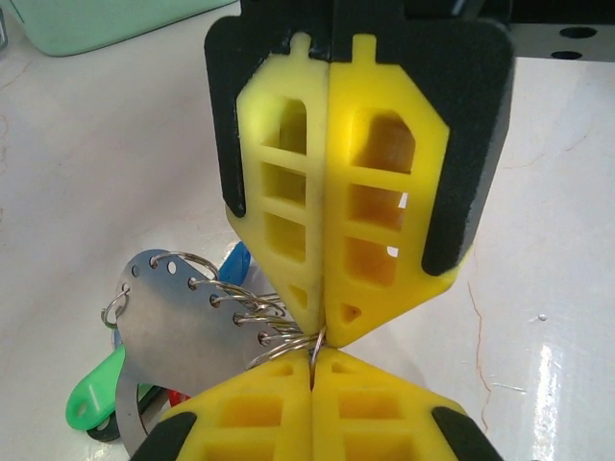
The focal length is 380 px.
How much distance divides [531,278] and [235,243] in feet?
0.477

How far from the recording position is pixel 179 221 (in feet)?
0.690

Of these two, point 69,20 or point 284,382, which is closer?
point 284,382

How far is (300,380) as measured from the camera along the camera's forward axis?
75 mm

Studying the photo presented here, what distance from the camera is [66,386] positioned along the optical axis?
0.156m

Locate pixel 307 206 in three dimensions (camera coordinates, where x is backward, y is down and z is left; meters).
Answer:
(-0.072, -0.004, 0.000)

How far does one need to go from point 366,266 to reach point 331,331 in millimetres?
19

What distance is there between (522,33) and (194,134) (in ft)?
0.718

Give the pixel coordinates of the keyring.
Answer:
(173, 331)

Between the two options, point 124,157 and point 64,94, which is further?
point 64,94

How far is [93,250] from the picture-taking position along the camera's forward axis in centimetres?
20.1

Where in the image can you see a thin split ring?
(314,343)

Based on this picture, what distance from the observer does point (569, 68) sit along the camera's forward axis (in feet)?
0.926

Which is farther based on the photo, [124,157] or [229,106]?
[124,157]

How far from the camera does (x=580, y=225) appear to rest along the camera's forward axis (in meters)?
0.193

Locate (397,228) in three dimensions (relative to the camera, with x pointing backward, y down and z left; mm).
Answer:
(-66, 0, -16)

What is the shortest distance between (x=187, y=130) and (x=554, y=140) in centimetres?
24.1

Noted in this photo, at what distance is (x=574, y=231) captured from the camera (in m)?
0.190

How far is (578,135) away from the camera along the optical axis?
23.5 centimetres
